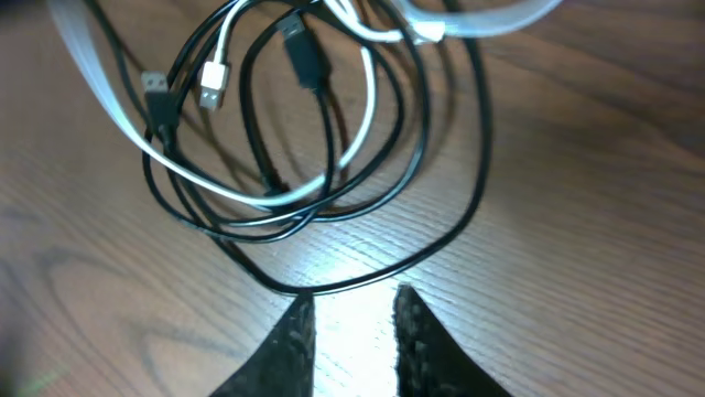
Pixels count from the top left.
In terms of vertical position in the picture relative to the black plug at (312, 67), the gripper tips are further down.
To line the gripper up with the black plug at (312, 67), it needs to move 2.0 centimetres to the left.
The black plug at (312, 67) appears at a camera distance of 18.6 centimetres.
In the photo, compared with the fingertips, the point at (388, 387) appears lower.
